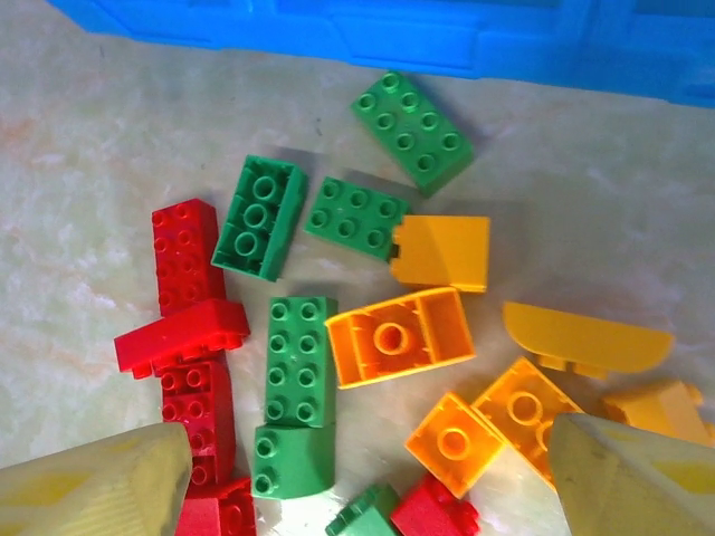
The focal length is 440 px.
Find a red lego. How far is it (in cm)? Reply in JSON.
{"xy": [184, 226], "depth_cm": 24.8}
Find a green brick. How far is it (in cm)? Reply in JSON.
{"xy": [420, 139], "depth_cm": 21.9}
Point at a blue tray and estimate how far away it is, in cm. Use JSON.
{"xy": [637, 47], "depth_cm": 16.5}
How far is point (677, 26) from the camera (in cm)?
16.1
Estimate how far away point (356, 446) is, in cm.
22.0
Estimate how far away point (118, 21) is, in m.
0.263
